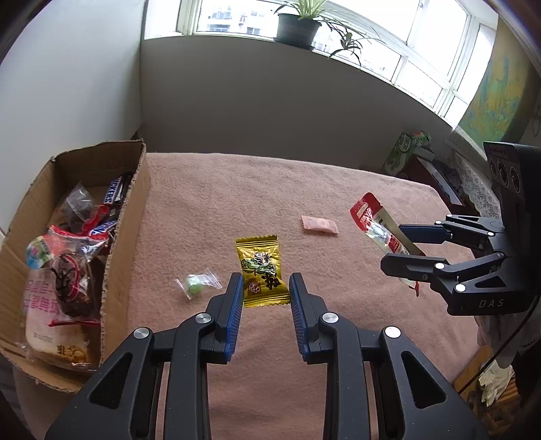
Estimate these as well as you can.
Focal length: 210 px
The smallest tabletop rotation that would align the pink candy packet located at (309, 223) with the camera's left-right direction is 2 deg.
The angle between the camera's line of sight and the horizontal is 48 deg.
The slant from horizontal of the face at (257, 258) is 10 deg.
